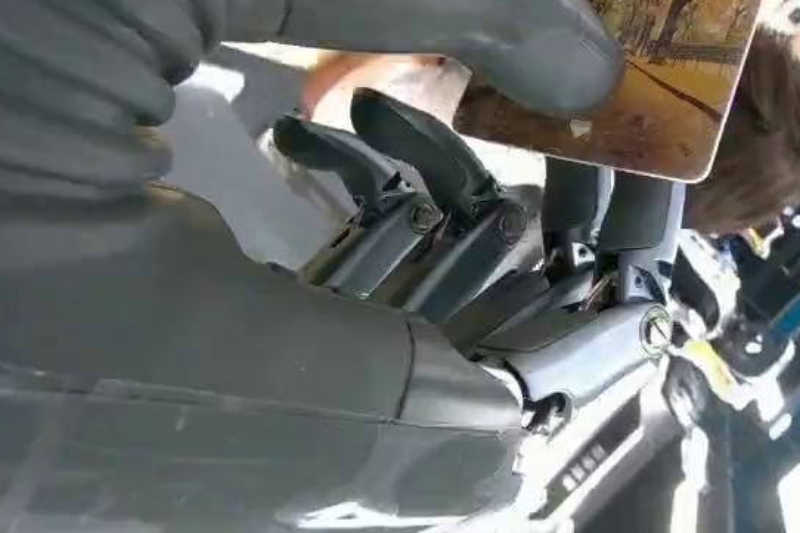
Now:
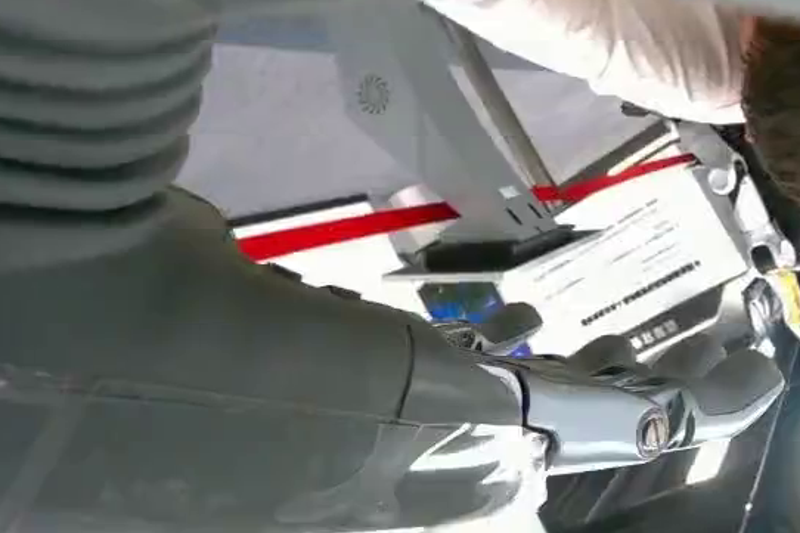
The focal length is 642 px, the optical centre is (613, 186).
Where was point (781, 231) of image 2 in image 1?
[685, 302]
